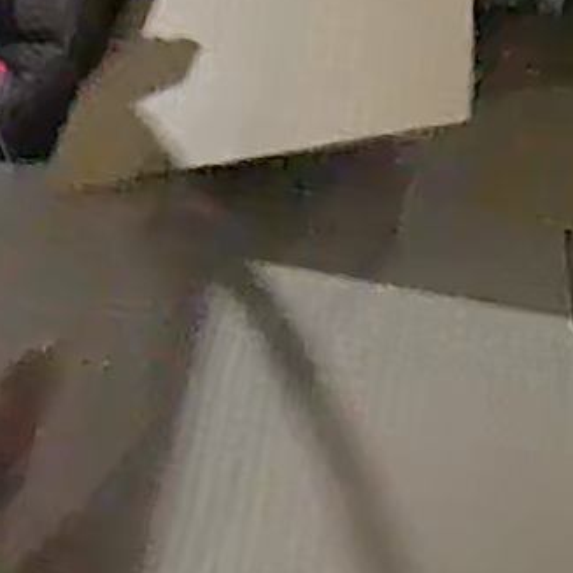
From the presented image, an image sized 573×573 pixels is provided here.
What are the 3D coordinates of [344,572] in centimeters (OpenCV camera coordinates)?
(2.2, 10.9, 43.2)

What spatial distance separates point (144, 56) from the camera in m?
0.631

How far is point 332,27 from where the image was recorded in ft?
2.052

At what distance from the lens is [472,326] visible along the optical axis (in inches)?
20.04

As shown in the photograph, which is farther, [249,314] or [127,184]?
[127,184]

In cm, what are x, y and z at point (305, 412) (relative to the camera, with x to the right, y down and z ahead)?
(0.8, 5.4, 48.3)

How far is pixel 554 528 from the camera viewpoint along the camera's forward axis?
1.433 feet

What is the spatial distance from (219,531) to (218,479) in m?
0.024

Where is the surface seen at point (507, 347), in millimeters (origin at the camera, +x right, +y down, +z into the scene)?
(100, 28, 501)

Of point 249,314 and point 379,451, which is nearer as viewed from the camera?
point 379,451

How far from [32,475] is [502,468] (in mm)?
190

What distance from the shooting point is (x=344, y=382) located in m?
0.490

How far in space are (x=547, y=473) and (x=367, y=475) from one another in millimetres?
74

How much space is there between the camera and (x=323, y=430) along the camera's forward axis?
18.72 inches

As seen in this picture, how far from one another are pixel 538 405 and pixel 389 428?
0.215ft

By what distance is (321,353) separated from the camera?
1.641 ft

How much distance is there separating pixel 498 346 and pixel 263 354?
0.349 ft

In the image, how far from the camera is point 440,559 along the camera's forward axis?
0.431 meters

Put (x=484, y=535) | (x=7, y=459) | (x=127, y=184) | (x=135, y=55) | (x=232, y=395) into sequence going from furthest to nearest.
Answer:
(x=135, y=55) > (x=127, y=184) > (x=232, y=395) > (x=484, y=535) > (x=7, y=459)

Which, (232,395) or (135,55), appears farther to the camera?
(135,55)

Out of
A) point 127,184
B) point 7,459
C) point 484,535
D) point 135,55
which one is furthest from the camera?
point 135,55

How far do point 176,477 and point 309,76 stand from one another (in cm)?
24.4

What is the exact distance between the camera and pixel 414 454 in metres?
0.466
